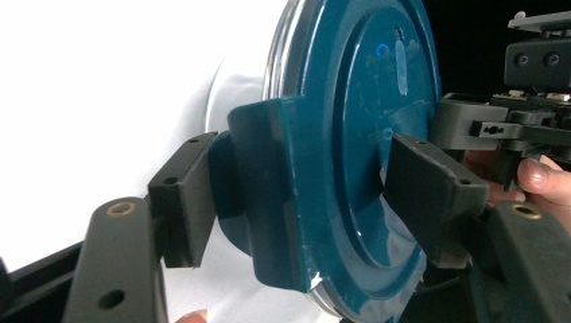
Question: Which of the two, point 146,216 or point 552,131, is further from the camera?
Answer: point 552,131

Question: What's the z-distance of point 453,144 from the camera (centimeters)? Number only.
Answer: 15.0

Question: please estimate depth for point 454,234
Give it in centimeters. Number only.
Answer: 7.6

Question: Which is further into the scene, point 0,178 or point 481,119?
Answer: point 481,119

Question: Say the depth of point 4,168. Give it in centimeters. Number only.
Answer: 9.2

